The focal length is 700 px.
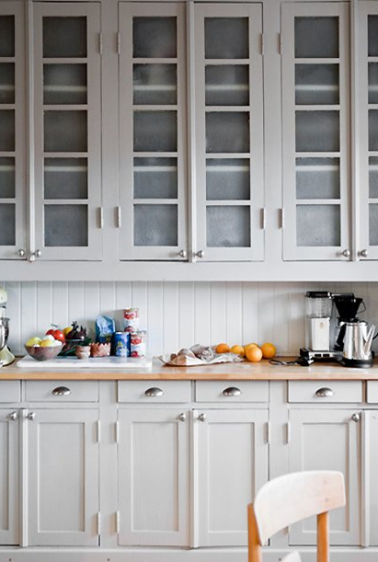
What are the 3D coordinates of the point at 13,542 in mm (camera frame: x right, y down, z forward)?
(-786, 1169, 3151)

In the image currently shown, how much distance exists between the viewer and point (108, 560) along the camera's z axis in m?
3.14

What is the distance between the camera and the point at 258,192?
3286 mm

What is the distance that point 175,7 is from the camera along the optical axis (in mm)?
3256

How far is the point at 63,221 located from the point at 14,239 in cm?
25

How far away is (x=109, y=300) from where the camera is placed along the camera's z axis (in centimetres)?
361

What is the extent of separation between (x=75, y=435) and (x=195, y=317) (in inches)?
34.1

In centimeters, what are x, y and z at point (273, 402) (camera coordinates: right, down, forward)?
(38, 54, 313)

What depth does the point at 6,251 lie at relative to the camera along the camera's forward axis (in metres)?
3.29

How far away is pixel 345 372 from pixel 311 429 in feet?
0.97

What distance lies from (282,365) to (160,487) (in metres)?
0.79

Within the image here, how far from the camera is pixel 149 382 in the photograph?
10.3ft

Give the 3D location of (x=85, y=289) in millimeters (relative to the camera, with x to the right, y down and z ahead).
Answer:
(-532, 42, 3602)

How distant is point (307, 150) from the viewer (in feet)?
10.8

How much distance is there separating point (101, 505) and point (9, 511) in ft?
1.36

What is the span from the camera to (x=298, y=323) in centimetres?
360

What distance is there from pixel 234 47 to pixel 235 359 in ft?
4.89

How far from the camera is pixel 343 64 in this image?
10.7 ft
